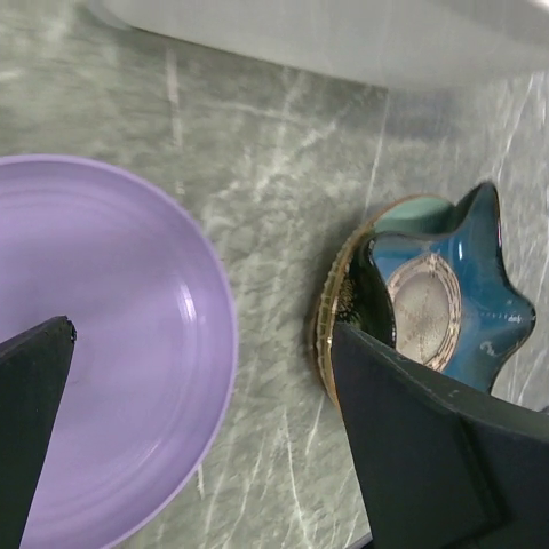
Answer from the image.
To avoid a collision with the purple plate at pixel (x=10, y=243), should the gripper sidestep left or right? right
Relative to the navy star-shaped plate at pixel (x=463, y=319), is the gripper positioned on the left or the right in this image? left
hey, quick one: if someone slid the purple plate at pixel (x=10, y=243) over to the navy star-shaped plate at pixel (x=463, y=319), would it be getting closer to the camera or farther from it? farther
